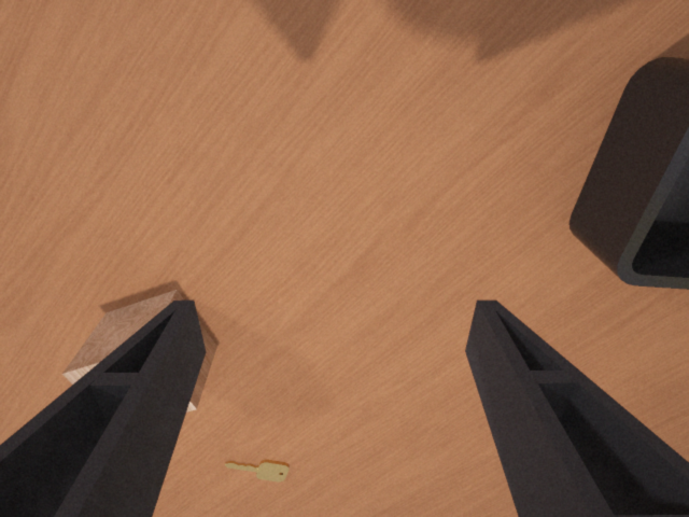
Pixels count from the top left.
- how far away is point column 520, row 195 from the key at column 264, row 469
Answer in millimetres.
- About 303 millimeters.
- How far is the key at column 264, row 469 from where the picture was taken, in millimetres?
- About 358 millimeters.
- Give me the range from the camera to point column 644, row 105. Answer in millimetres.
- About 192 millimeters.
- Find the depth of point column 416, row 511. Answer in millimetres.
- About 408 millimeters.
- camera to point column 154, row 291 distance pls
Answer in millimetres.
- About 260 millimeters.
